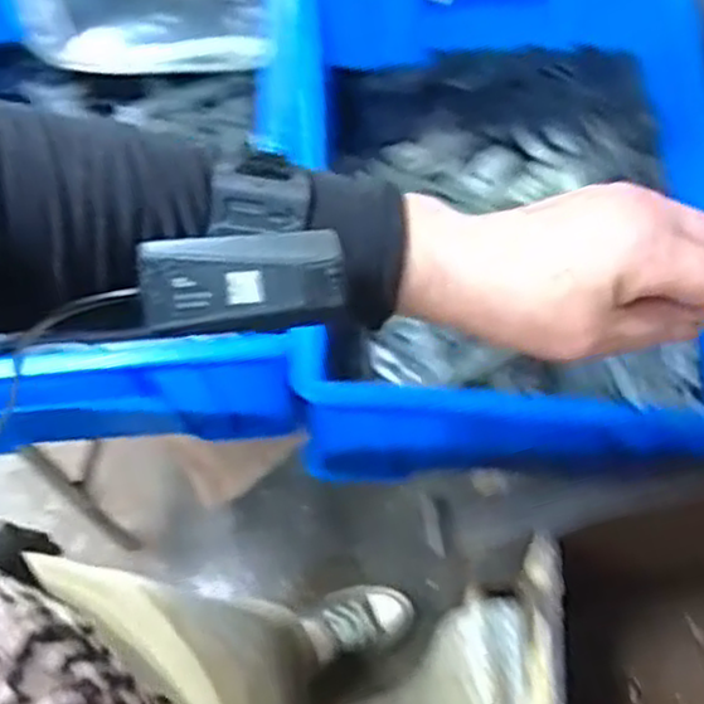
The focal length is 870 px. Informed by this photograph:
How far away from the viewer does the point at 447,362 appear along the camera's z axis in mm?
632

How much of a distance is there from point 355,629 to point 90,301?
923 millimetres

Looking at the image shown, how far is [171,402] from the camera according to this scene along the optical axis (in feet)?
1.953

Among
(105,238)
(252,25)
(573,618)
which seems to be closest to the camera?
(105,238)

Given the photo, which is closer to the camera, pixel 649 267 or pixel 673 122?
pixel 649 267

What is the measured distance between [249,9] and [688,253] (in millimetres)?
502

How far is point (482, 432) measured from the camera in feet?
1.843

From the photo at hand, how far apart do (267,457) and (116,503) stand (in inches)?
11.48

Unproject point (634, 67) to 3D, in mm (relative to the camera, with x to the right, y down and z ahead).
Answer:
(243, -241, 778)

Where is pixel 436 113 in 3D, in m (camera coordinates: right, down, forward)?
(0.071, -0.194, 0.753)

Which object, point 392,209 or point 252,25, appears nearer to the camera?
point 392,209

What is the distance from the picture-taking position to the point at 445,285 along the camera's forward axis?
352mm

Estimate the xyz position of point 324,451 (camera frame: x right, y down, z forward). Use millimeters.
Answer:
(-19, 72, 614)

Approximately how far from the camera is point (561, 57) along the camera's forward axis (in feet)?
2.577

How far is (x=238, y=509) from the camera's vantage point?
131.2 cm

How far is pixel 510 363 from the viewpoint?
0.612m

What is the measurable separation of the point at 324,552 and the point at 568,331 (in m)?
0.964

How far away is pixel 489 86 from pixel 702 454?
37.0 centimetres

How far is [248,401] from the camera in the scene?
0.611m

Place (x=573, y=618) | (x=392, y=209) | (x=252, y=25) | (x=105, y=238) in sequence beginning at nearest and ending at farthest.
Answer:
1. (x=105, y=238)
2. (x=392, y=209)
3. (x=573, y=618)
4. (x=252, y=25)

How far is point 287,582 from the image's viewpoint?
124.8 cm

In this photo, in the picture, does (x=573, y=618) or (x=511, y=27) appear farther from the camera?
(x=511, y=27)

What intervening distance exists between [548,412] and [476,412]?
0.144 feet
